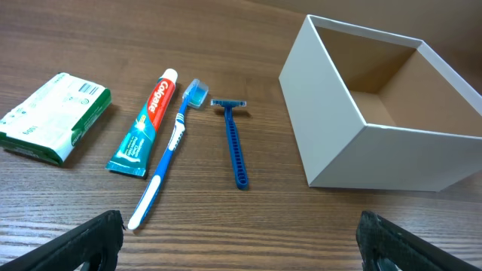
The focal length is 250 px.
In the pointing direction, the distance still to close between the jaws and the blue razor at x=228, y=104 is 210 millimeters.
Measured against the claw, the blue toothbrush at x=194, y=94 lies left.
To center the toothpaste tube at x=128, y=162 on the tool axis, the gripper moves 103 millimeters left and 47 millimeters down.
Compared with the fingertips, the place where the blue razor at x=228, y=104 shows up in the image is higher.
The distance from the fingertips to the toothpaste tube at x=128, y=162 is 163 millimeters.
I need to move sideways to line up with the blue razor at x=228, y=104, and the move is 16 millimeters left.
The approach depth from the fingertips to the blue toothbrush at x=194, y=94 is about 217 millimeters.
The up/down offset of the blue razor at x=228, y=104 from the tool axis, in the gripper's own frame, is 23 millimeters down.
